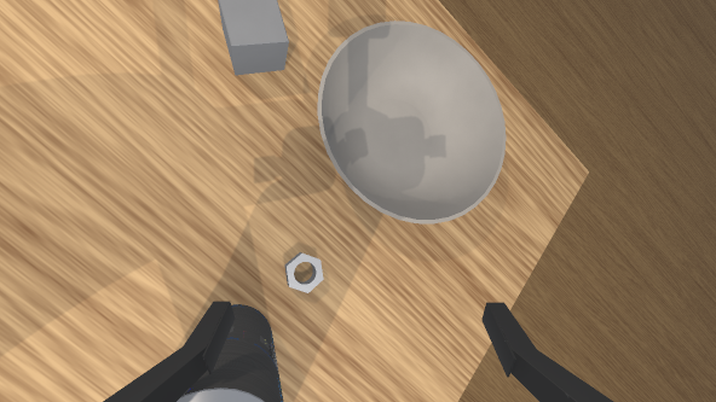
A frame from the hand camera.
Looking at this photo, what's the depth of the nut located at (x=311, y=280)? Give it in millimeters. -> About 224 mm.
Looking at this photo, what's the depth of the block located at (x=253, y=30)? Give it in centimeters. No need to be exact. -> About 20 cm.
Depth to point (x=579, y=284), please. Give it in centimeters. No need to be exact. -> About 147 cm.
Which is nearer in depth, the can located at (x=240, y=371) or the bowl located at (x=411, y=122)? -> The can.
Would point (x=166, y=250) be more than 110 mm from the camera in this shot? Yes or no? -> Yes.
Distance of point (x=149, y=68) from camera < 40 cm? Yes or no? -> Yes.
